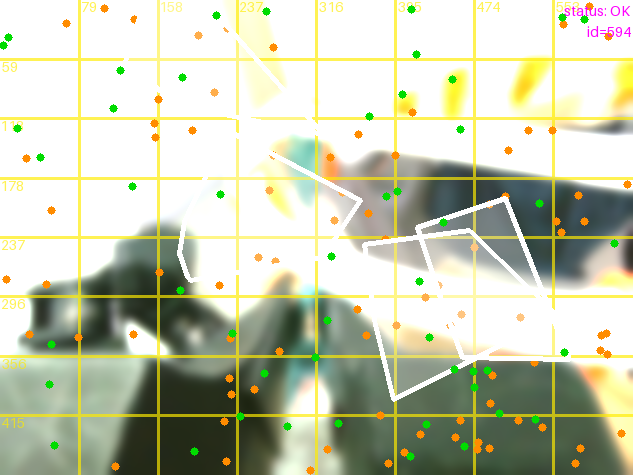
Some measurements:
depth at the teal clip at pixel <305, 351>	141 mm
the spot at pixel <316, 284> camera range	132 mm
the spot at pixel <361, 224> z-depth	283 mm
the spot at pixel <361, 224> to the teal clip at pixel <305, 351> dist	155 mm
